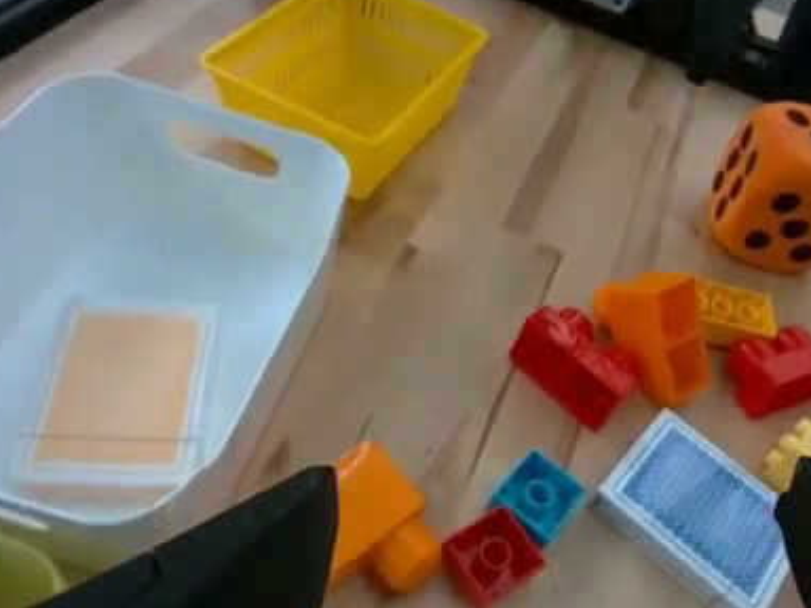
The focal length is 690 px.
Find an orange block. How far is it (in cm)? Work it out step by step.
Position in the image: (387, 537)
Edges: (383, 581), (387, 454)
Span in pixels = √((387 - 383)² + (581 - 454)²) = 127 px
True span ≈ 5.1 cm
Distance = focal length · true span / span in pixels = 690 · 5.1 / 127 = 27.7 cm
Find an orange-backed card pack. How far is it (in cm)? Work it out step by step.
Position in the image: (108, 446)
Edges: (42, 393), (199, 410)
Span in pixels = √((199 - 42)² + (410 - 393)²) = 158 px
True span ≈ 6.3 cm
Distance = focal length · true span / span in pixels = 690 · 6.3 / 158 = 27.5 cm
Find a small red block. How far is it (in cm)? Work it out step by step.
Position in the image: (488, 554)
Edges: (454, 582), (527, 534)
Span in pixels = √((527 - 454)² + (582 - 534)²) = 87 px
True span ≈ 3.6 cm
Distance = focal length · true span / span in pixels = 690 · 3.6 / 87 = 28.6 cm
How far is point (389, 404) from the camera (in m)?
0.338
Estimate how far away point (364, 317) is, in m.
0.364
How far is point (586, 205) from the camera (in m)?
0.458
